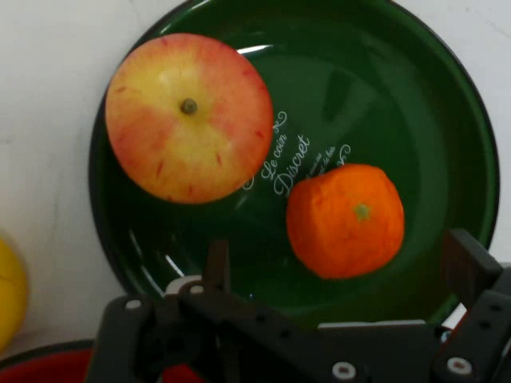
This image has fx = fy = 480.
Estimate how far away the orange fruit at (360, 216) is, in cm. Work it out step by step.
Real size ≈ 6.2 cm
Edge pixels: (290, 243), (400, 202)
Size in pixels = √((400 - 290)² + (243 - 202)²) = 117 px
Distance = focal length × real size / size in pixels = 480 × 6.2 / 117 = 25.4 cm
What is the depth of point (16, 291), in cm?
23.3
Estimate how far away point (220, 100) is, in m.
0.22
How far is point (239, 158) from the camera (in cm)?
22.4
